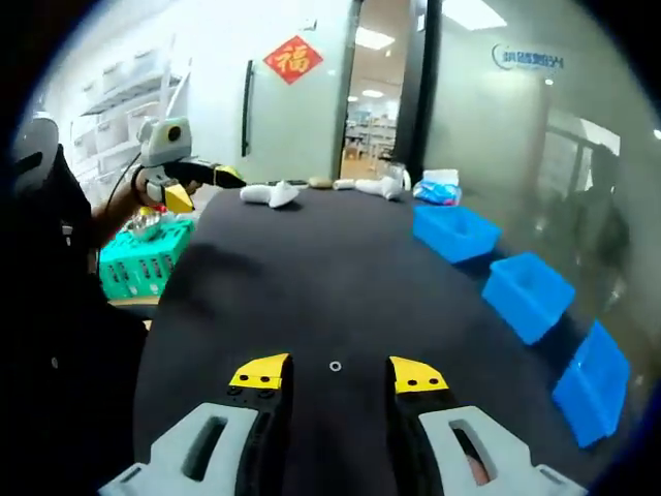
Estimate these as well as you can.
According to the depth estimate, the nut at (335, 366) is 16.8cm from the camera.
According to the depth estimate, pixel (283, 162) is 154.6cm from the camera.
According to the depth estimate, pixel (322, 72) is 119.0cm from the camera.
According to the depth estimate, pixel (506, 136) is 38.8cm from the camera.
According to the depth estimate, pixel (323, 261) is 29.4cm from the camera.
